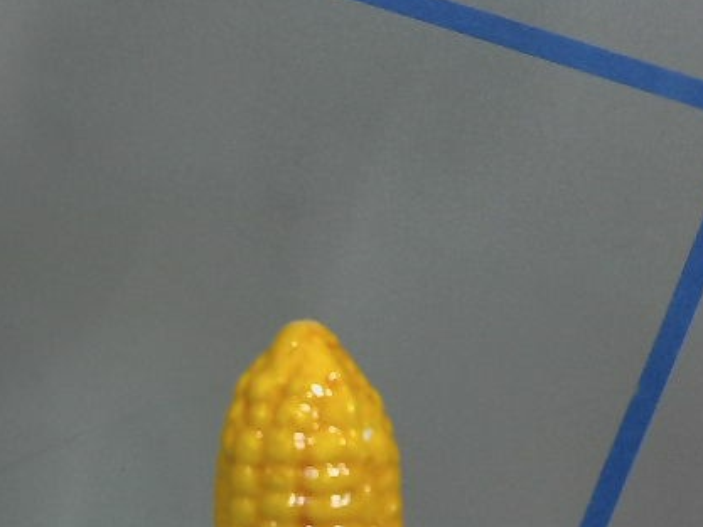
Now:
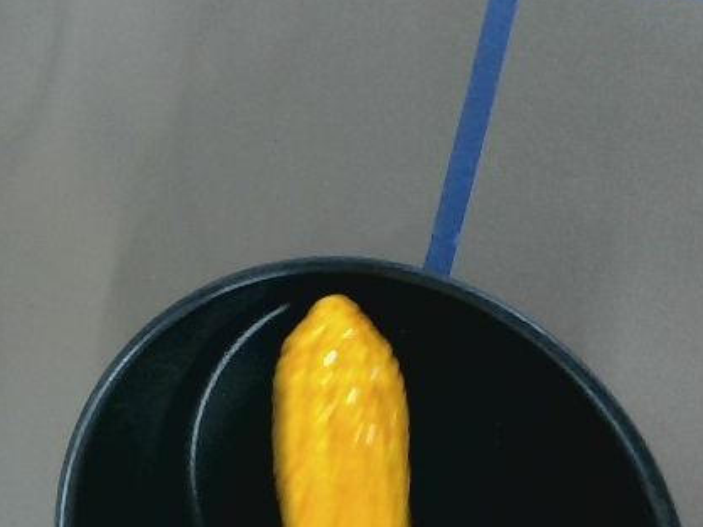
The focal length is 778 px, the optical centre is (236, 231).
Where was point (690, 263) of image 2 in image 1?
out of view
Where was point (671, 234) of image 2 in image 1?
out of view
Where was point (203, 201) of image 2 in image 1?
out of view
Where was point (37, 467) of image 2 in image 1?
out of view
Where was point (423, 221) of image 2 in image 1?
out of view
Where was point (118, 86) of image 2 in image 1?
out of view
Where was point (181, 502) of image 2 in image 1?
out of view
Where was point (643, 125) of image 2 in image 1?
out of view
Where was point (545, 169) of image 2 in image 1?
out of view
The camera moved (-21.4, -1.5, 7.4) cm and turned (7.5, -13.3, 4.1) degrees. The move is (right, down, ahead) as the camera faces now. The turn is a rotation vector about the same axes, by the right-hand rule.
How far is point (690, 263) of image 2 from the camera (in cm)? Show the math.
Match in image 1: out of view, so can't triangulate
Depth ~ 26.4 cm
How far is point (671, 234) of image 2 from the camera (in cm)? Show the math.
Match in image 1: out of view, so can't triangulate
Depth ~ 26.6 cm
